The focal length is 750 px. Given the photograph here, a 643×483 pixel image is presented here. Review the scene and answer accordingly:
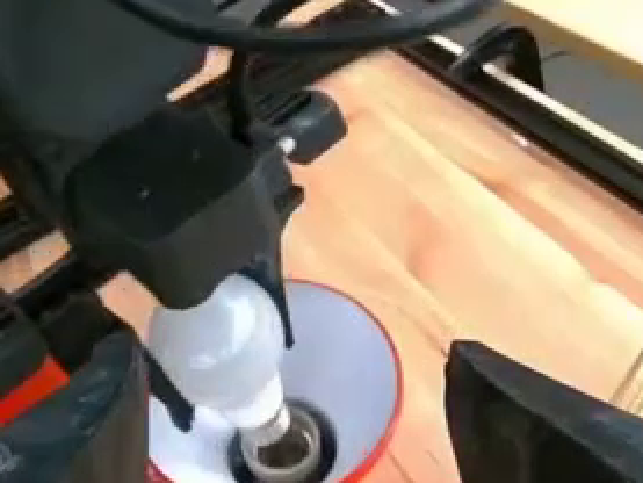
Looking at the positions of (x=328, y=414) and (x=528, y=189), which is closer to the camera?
(x=328, y=414)

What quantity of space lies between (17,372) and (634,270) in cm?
38.2

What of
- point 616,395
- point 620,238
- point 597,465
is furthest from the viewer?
point 620,238

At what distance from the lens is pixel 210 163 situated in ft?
0.767

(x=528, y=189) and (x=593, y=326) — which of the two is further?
(x=528, y=189)

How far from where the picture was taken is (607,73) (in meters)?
0.704

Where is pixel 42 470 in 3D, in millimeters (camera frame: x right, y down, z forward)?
(-25, 20, 64)

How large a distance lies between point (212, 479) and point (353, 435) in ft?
0.223

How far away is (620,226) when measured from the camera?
51.8 centimetres

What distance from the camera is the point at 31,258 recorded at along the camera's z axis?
689 mm

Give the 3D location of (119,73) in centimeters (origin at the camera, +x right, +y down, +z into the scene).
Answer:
(-5.2, -4.3, 18.7)

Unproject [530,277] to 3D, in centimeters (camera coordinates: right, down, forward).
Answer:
(13.4, 2.4, 50.9)

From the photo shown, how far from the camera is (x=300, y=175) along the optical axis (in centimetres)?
65.3

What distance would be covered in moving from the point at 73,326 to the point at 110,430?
20.2 cm

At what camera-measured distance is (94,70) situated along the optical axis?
0.604ft

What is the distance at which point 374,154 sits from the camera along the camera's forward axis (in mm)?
647

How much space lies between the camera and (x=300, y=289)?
1.234 feet

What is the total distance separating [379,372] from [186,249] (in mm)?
151

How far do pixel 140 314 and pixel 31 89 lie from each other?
39.4 centimetres

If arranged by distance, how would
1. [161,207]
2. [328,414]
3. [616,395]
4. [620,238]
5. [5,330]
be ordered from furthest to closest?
[620,238] → [616,395] → [328,414] → [5,330] → [161,207]

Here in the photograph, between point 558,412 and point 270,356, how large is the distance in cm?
23.8

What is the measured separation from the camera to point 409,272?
0.539 metres

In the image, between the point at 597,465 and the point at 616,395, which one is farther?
the point at 616,395
